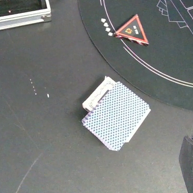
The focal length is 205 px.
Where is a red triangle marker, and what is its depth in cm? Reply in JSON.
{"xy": [133, 31], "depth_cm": 38.6}
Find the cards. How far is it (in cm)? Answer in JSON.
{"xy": [117, 115], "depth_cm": 30.6}
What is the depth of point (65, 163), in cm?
30.9
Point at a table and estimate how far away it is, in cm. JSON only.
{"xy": [23, 108], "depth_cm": 33.0}
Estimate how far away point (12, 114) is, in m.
0.326
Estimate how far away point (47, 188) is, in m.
0.296
